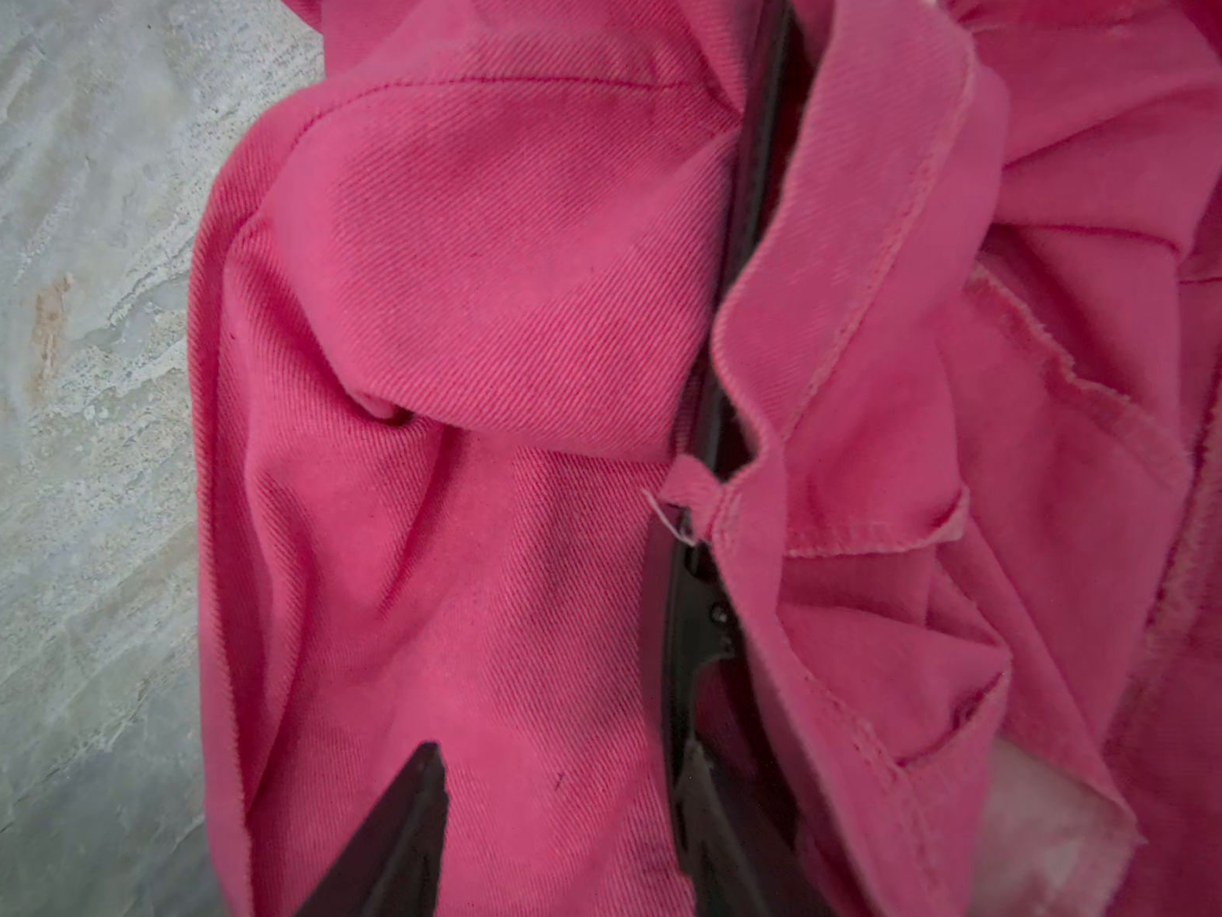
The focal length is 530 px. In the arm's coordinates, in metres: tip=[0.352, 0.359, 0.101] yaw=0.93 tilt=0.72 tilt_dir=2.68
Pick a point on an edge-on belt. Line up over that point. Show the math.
Edge-on belt: pixel (716, 407)
Going straight down, the gripper lands at: (601, 723)
Gap right in the picture ≈ 0.026 m
Gap up in the picture ≈ 0.058 m
Picture right, in the arm's axes = (cos(yaw), sin(yaw)) = (cos(0.93), sin(0.93)) = (0.598, 0.802)
Picture up, in the arm's axes = (-sin(yaw), cos(yaw)) = (-0.802, 0.598)
Move = gap right × picture right + gap up × picture up = 0.026 × (0.598, 0.802) + 0.058 × (-0.802, 0.598) = (-0.031, 0.056) m
New position = tip + move = (0.352, 0.359) + (-0.031, 0.056) = (0.321, 0.415) m
Length of the move = √((-0.031)² + 0.056²) = 0.064 m
Lined up already (within 0.02 m)? 0.064 ≥ 0.02, so no
